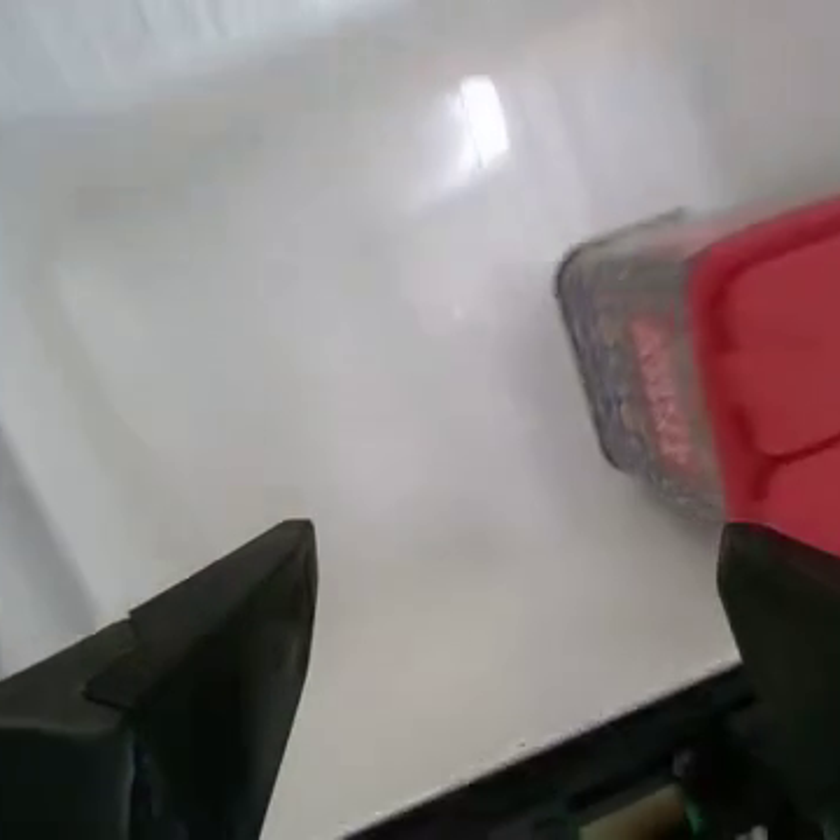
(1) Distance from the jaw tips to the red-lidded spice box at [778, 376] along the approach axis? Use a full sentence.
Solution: The red-lidded spice box at [778, 376] lies ahead of the gripper tips, along the gripper axis, by 0.030 m.
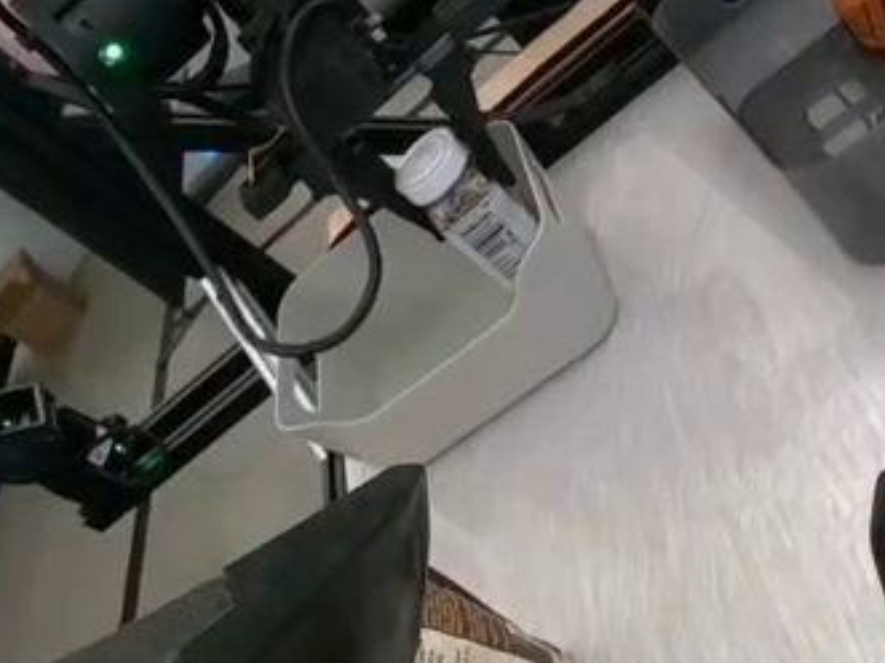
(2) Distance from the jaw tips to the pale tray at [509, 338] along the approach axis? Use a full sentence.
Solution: The pale tray at [509, 338] lies ahead of the gripper tips, along the gripper axis, by 0.338 m.
